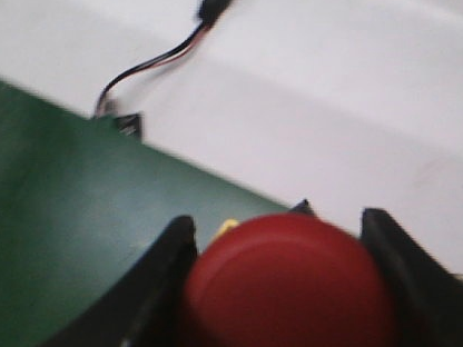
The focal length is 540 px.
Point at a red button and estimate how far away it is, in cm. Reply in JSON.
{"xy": [289, 303], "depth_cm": 8.6}
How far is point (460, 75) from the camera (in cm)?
33.4
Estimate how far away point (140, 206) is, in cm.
26.2
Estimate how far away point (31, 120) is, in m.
0.282
